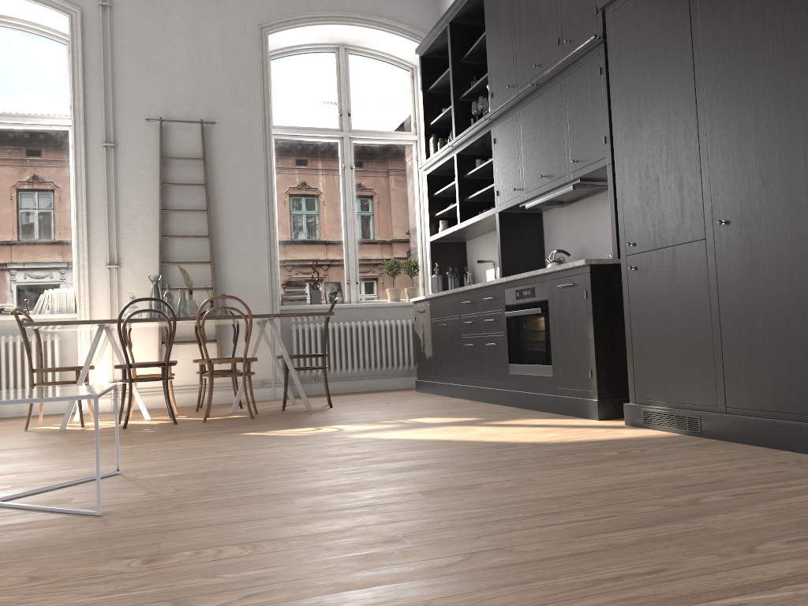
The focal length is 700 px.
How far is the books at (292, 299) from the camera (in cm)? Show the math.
Opposite edges: (281, 299), (306, 299)
Physical size ~ 27.4 cm
Size in the image = 306 - 281 = 25 px
Distance = focal length * physical size / size in the image = 700 * 27.4 / 25 = 767.2 cm
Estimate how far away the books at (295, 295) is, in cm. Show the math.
Opposite edges: (281, 295), (307, 295)
Physical size ~ 27.7 cm
Size in the image = 307 - 281 = 26 px
Distance = focal length * physical size / size in the image = 700 * 27.7 / 26 = 745.8 cm
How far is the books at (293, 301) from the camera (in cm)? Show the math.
Opposite edges: (280, 301), (306, 301)
Physical size ~ 27.9 cm
Size in the image = 306 - 280 = 26 px
Distance = focal length * physical size / size in the image = 700 * 27.9 / 26 = 751.2 cm
